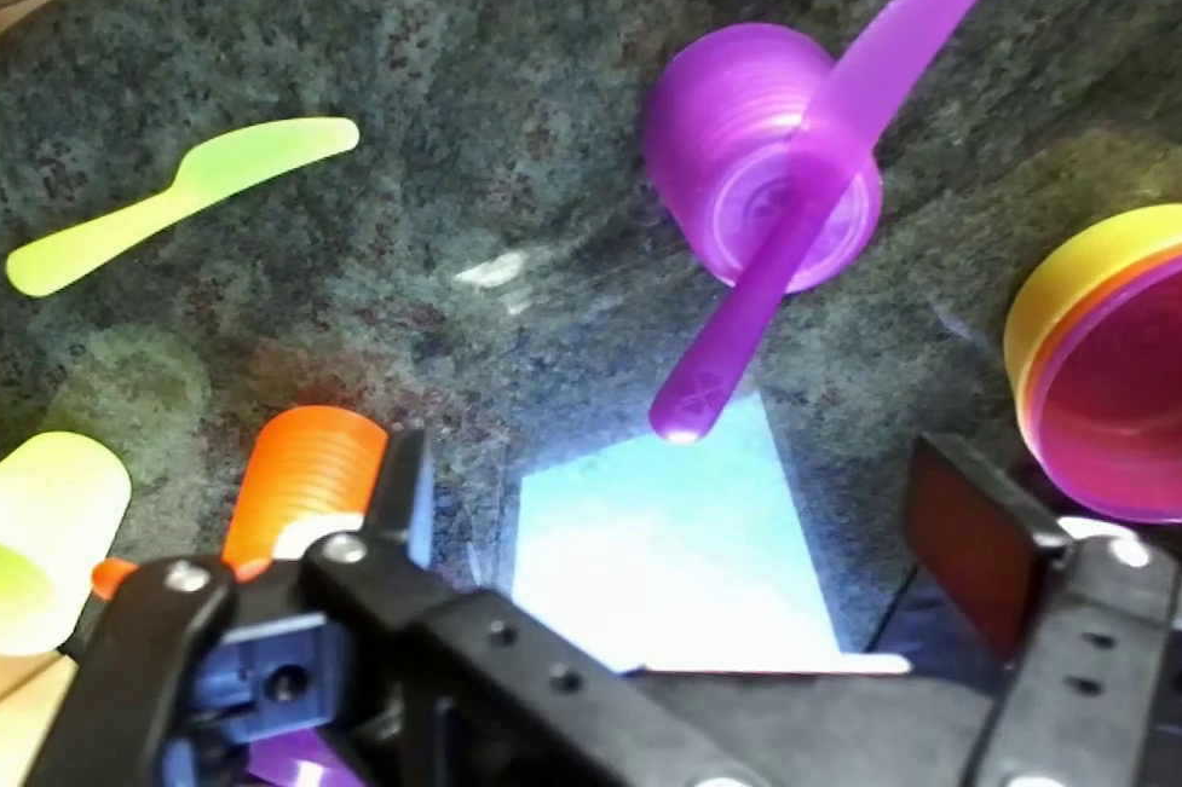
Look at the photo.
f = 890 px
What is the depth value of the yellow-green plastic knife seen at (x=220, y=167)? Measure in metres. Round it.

roughly 0.36 m

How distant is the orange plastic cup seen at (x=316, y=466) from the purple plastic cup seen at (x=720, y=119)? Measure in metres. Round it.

roughly 0.23 m

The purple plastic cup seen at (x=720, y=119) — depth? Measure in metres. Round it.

roughly 0.27 m

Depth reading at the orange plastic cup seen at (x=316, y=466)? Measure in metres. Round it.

roughly 0.39 m

